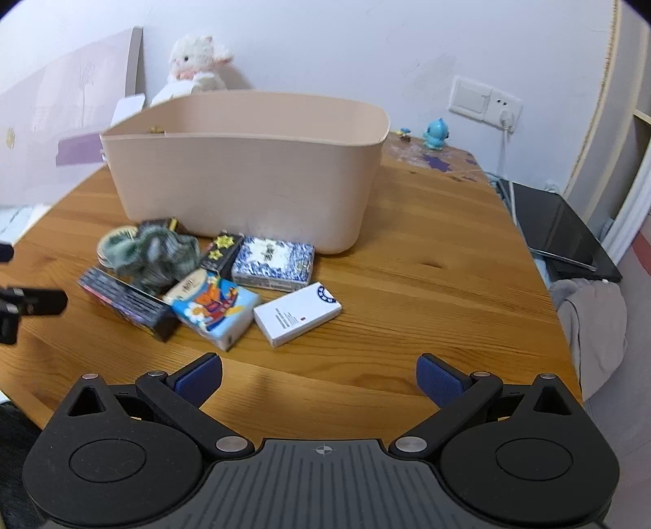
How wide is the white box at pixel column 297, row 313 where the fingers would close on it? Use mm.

To grasp the white box at pixel column 297, row 313, the gripper must open about 33 millimetres.

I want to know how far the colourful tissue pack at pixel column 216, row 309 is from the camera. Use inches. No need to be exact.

The depth of the colourful tissue pack at pixel column 216, row 309 is 8 inches.

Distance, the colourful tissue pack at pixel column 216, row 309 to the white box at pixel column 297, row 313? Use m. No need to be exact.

The actual distance between the colourful tissue pack at pixel column 216, row 309 and the white box at pixel column 297, row 313 is close to 0.06 metres.

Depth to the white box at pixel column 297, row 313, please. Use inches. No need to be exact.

The depth of the white box at pixel column 297, row 313 is 9 inches.

